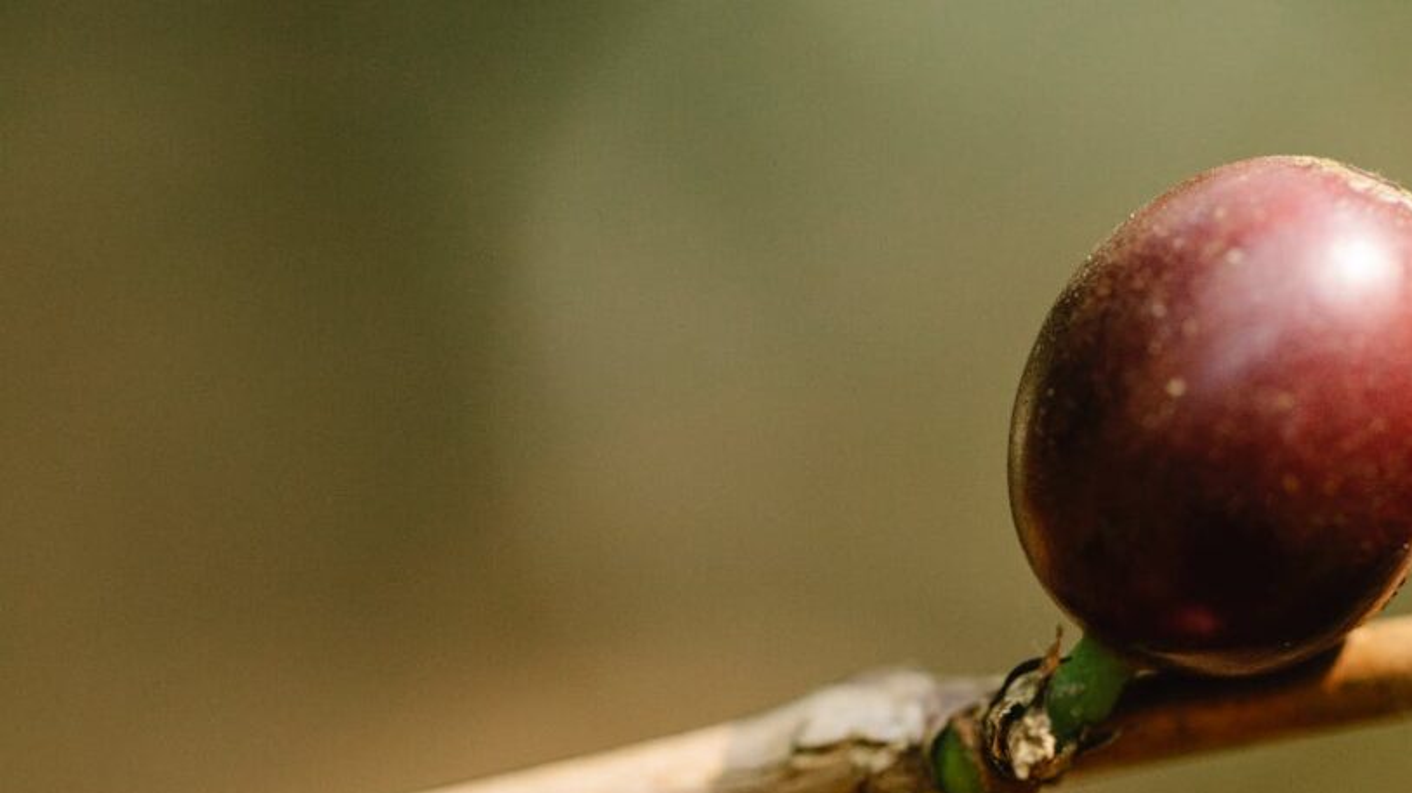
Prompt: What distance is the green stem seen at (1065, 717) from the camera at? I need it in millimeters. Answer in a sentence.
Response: The camera is separated from the green stem seen at (1065, 717) by 60 mm.

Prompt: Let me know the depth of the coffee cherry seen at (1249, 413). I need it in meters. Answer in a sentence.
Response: Looking through the camera, the coffee cherry seen at (1249, 413) is about 0.053 m away.

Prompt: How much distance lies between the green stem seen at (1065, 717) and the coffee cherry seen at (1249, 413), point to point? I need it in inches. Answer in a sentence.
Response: The segment joining the green stem seen at (1065, 717) and the coffee cherry seen at (1249, 413) has a length of 0.5 in.

